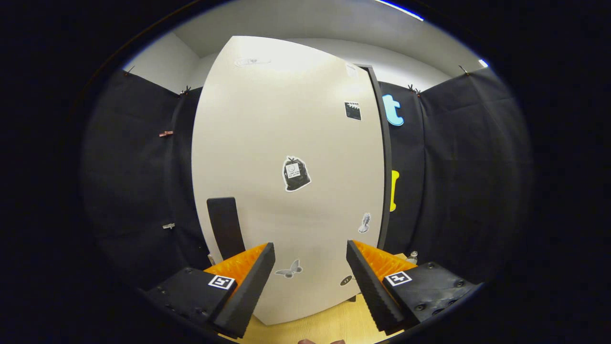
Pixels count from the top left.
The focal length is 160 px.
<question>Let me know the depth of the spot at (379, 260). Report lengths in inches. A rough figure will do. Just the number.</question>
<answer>4</answer>
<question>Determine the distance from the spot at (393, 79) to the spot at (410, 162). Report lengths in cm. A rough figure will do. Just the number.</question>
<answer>83</answer>
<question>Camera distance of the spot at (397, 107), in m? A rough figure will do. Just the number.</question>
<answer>0.94</answer>
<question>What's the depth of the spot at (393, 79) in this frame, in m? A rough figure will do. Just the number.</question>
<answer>0.92</answer>
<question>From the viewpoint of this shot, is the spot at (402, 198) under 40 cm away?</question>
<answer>nope</answer>
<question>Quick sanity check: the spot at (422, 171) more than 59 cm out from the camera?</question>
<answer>yep</answer>
